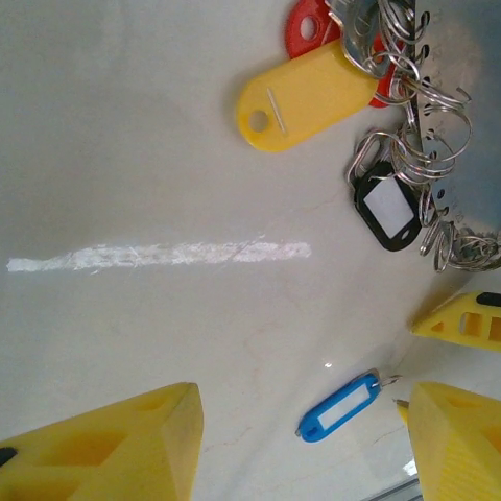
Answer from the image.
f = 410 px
Question: State which way the black tag at (387,209) must move sideways for it to be horizontally centred in the photo.
Answer: left

Question: Would a person carrying the yellow tag at (304,94) over to the black tag at (387,209) have to move it toward the right or the left side of the photo?
Answer: right

Question: I need to know whether the yellow tag at (304,94) is too wide for fingers that open to 0.037 m. Is it? True or false?
Answer: false

Question: Compared to the black tag at (387,209), does the red tag at (309,26) lie to the left or the right in this wrist-camera image?
Answer: left

Question: In image coordinates, must the black tag at (387,209) move up or down to reach the yellow tag at (304,94)?
Answer: up

